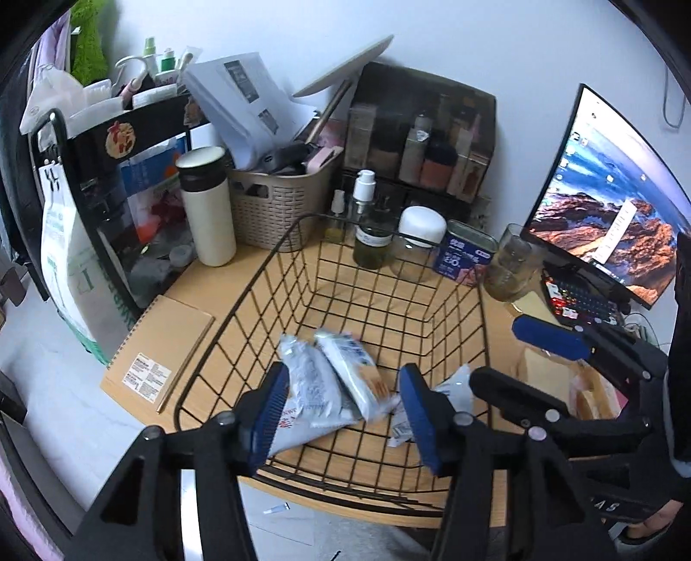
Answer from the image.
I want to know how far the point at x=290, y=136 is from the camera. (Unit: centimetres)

43.4 cm.

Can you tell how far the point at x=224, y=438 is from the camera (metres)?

0.067 m.

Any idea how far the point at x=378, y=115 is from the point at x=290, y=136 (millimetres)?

181 mm.

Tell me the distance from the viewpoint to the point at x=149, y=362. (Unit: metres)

0.256 m.

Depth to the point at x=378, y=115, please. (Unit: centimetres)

34.4 cm.

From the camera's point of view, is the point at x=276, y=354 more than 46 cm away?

No.

